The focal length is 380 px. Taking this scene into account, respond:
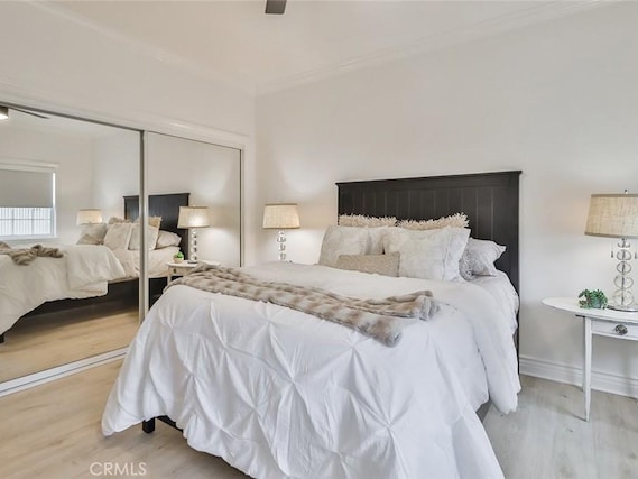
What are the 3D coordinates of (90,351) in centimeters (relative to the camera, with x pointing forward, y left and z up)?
(301, 187, -92)

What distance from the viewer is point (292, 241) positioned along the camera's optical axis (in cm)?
417

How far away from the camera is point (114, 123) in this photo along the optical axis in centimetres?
303

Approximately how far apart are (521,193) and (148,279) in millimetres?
3174

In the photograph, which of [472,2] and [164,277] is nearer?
[472,2]

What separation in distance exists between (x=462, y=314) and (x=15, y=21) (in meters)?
3.29

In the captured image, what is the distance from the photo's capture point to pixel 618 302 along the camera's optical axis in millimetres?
2396

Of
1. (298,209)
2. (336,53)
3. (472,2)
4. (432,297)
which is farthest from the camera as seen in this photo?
(298,209)

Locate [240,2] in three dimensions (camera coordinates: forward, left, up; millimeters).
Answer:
(2603, 549, 1647)

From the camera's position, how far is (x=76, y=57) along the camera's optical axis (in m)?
2.76

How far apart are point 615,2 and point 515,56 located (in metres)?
0.61

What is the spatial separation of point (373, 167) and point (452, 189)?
0.78m

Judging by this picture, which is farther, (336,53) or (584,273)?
(336,53)

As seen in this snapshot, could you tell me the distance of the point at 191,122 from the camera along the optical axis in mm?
3658

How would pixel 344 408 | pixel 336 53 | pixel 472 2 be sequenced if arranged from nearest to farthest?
pixel 344 408 → pixel 472 2 → pixel 336 53

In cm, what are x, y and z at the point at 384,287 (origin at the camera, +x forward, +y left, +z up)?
(198, -34, -25)

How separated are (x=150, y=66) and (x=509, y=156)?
3.09 metres

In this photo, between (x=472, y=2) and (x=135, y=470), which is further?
(x=472, y=2)

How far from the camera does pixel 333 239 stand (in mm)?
3089

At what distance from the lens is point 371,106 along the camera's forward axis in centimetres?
359

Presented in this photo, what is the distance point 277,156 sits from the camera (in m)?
4.27

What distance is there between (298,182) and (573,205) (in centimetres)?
248

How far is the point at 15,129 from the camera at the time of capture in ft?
8.13
